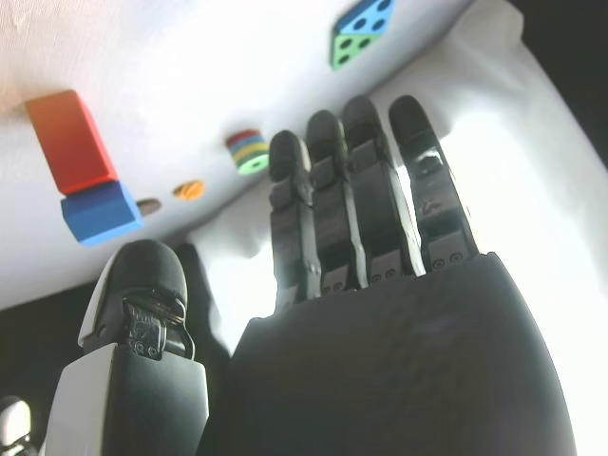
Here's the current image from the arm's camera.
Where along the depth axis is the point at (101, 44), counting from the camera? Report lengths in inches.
Close to 6.6 in.
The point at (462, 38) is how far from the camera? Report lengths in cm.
32.6 cm from the camera.
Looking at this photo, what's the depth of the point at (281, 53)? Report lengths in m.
0.250 m.
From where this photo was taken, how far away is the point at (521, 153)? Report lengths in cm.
The point at (521, 153) sits about 33.4 cm away.
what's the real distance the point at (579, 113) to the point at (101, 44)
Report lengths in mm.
I'd say 391 mm.
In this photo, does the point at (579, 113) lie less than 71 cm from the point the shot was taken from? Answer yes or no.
yes
